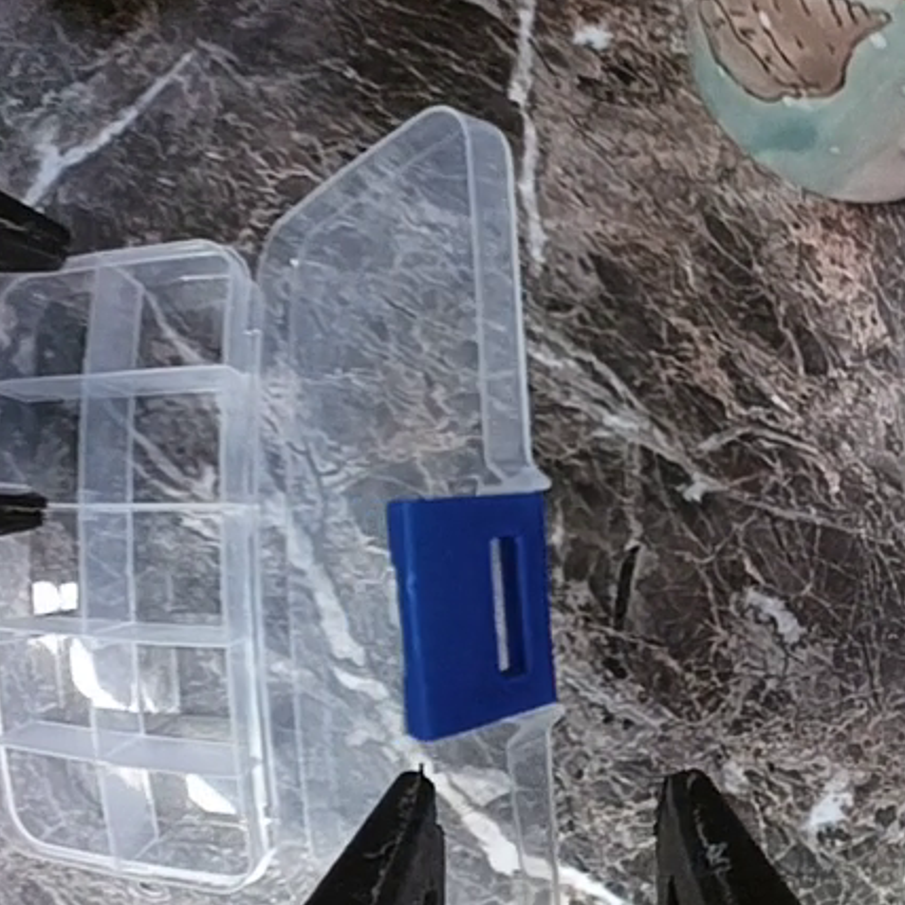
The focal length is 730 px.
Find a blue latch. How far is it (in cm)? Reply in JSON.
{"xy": [472, 557], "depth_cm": 7.5}
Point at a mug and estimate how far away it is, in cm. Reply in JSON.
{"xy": [872, 60], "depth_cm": 9.8}
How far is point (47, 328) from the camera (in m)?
0.139
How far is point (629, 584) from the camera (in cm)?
13.9
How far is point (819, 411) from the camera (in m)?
0.145
